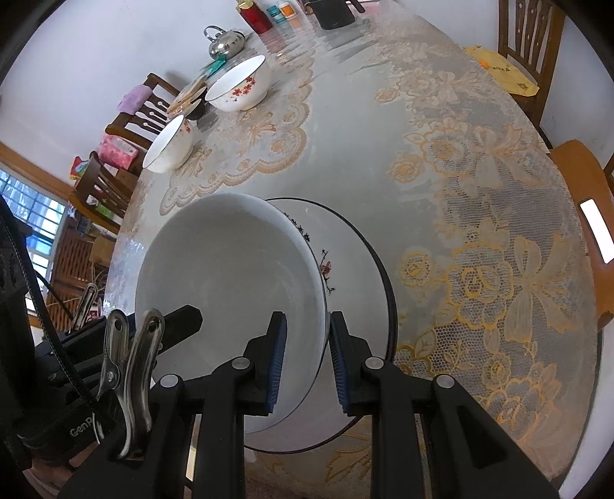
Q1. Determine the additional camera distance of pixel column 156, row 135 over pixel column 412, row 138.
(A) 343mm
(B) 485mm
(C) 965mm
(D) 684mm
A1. (D)

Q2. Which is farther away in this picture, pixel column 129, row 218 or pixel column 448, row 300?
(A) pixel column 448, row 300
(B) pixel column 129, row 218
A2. (B)

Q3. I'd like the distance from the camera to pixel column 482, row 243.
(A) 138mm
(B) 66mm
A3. (A)

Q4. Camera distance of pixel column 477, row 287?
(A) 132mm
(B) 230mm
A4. (A)

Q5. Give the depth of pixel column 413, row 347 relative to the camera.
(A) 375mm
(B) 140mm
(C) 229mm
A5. (B)

